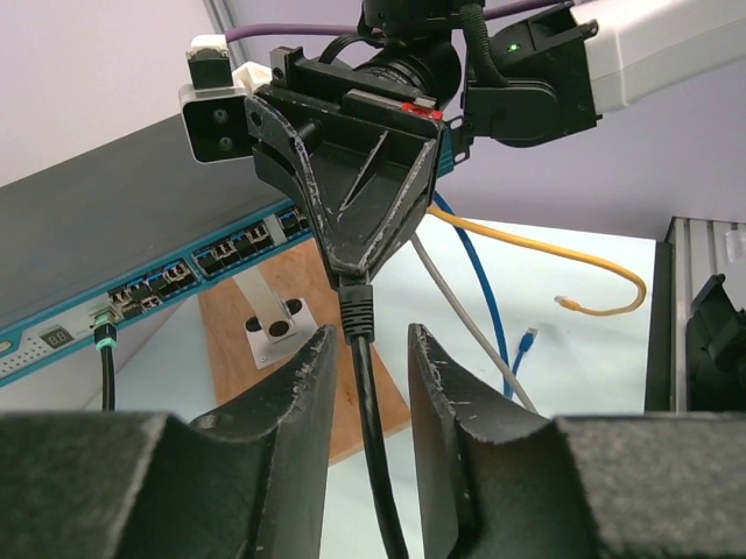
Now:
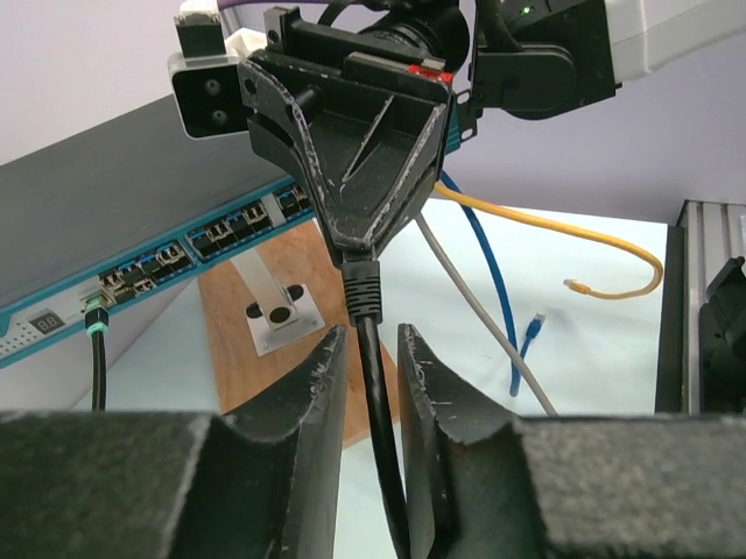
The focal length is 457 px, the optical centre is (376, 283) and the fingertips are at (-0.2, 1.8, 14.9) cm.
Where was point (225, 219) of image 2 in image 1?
[229, 239]
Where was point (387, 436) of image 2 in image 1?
[378, 443]
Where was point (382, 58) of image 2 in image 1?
[378, 96]
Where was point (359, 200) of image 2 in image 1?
[355, 229]
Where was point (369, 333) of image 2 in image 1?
[362, 351]
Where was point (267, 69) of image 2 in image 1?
[272, 104]
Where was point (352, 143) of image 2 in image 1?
[350, 174]
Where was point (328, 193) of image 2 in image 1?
[326, 222]
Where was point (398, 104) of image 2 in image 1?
[392, 138]
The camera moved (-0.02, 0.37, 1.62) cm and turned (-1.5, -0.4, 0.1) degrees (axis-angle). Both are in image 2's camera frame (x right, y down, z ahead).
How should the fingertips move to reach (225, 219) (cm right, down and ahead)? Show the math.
Same point in image 1: (229, 239)
Lens distortion: small
Without the rotation = (229, 239) rotated by (1.5, 0.4, -0.1) degrees = (232, 227)
Parallax in y = 227 - 219 = 8 px, too small to triangulate
Depth: about 32.7 cm
Right of the camera = (x - centre x) * depth / focal length = (225 - 376) * 32.7 / 457 = -10.8 cm
Down from the camera = (y - centre y) * depth / focal length = (219 - 283) * 32.7 / 457 = -4.6 cm
Offset = (right, down, depth) - fingertips = (-10.8, -4.6, 32.7) - (-0.2, 1.8, 14.9) = (-10.6, -6.4, 17.8) cm
Between the fingers? no
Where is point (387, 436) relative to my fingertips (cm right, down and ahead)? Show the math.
Same point in image 1: (378, 443)
Lens distortion: small
Without the rotation = (378, 443) rotated by (1.5, 0.4, -0.1) degrees = (381, 430)
Parallax in x = 381 - 387 = -6 px, too small to triangulate
Depth: about 13.5 cm
Right of the camera = (x - centre x) * depth / focal length = (387 - 376) * 13.5 / 457 = 0.3 cm
Down from the camera = (y - centre y) * depth / focal length = (436 - 283) * 13.5 / 457 = 4.5 cm
Offset = (right, down, depth) - fingertips = (0.3, 4.5, 13.5) - (-0.2, 1.8, 14.9) = (0.5, 2.7, -1.4) cm
Between the fingers? maybe
